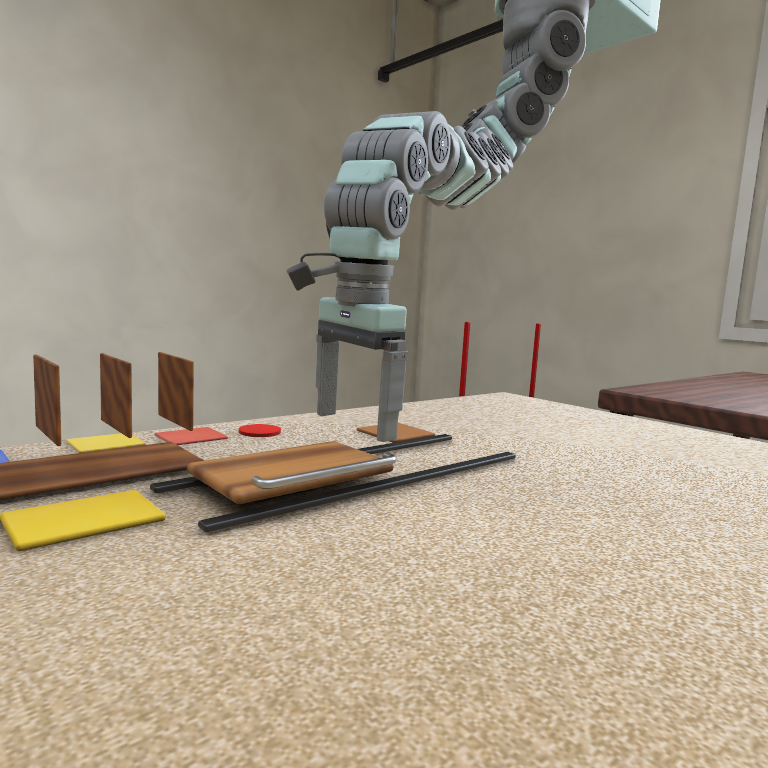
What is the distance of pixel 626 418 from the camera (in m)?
1.271

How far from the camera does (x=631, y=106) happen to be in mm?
3087

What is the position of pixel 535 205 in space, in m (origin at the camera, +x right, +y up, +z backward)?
(0.943, 1.111, -3.563)

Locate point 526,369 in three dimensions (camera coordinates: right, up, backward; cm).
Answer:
(91.6, 9.3, -368.0)

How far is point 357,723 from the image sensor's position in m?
0.317

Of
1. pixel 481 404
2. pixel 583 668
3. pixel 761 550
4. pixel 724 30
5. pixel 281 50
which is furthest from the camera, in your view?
pixel 281 50

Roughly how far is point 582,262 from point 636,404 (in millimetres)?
2062

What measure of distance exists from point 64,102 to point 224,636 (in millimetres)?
3020

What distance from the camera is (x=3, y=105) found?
249.7 centimetres

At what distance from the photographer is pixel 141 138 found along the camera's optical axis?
2885 millimetres

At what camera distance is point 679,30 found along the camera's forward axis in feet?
9.470

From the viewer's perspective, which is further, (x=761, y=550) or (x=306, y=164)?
(x=306, y=164)

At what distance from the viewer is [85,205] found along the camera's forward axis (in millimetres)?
2764

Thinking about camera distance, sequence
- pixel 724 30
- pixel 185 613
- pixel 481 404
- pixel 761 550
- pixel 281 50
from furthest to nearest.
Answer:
1. pixel 281 50
2. pixel 724 30
3. pixel 481 404
4. pixel 761 550
5. pixel 185 613

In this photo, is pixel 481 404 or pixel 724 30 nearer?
pixel 481 404

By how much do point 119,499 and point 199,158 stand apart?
291.5cm

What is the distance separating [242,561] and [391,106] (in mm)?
3974

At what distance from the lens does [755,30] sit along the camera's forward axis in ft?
8.674

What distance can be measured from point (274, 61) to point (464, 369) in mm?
2587

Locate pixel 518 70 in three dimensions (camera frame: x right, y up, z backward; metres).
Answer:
(0.248, 0.577, -1.054)

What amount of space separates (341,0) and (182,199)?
1.664 m

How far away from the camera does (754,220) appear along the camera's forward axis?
269.0 cm
